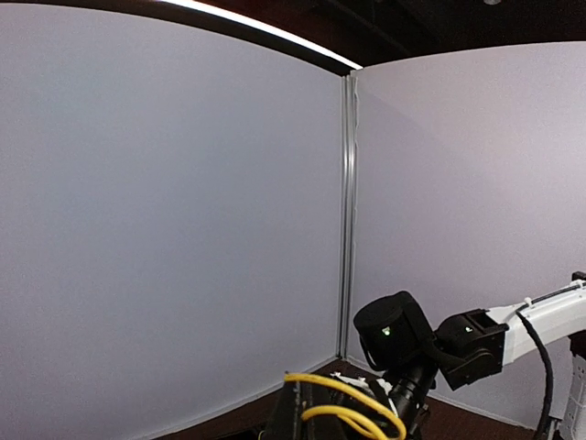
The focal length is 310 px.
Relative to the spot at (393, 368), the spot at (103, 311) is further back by 21.5 cm.
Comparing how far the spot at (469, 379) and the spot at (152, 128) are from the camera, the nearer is the spot at (469, 379).
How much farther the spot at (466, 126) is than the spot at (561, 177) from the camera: 16.1 cm.
